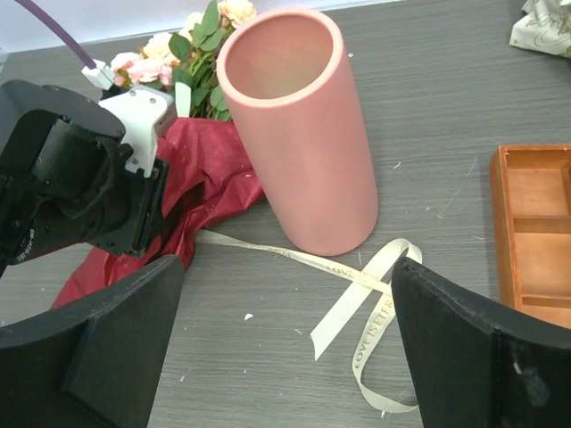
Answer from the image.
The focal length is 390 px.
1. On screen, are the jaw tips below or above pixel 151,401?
Above.
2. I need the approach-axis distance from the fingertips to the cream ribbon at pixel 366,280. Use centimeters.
15 cm.
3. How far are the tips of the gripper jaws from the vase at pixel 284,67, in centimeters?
21 cm.
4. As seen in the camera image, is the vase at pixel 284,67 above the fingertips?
Yes.
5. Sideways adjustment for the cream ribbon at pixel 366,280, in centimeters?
Right by 9 cm.
